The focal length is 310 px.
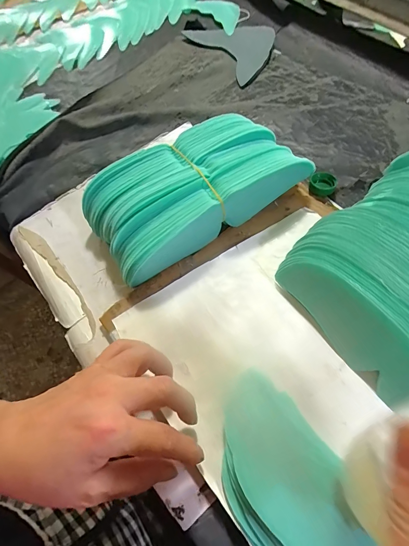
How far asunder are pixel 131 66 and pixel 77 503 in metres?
0.590

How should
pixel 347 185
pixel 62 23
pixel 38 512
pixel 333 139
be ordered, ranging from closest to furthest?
pixel 38 512
pixel 347 185
pixel 333 139
pixel 62 23

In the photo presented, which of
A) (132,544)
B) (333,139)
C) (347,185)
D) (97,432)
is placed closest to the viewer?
(97,432)

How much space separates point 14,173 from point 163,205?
0.844 feet

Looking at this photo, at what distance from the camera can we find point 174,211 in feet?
1.044

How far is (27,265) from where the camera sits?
39.1 cm

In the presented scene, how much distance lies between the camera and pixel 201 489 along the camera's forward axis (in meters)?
0.266

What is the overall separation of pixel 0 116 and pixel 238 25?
0.426m

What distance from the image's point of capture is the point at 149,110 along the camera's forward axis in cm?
47.1

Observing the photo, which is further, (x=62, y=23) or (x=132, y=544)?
(x=62, y=23)

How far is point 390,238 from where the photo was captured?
0.281m

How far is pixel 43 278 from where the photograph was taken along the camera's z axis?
0.375m

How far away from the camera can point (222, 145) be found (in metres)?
0.354

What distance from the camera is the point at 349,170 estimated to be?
0.405m

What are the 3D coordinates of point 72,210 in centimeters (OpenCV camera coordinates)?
(-17.5, -8.3, 41.6)

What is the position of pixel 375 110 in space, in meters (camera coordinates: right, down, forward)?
(0.245, -0.232, 0.448)

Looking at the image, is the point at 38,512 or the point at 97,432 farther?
the point at 38,512

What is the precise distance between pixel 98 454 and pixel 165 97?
48.2cm

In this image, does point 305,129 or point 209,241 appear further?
point 305,129

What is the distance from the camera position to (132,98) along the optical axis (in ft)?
1.561

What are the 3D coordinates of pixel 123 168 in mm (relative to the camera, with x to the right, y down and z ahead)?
(-89, -114, 343)

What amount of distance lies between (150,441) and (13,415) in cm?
9.7

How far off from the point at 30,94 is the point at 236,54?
34.5 centimetres
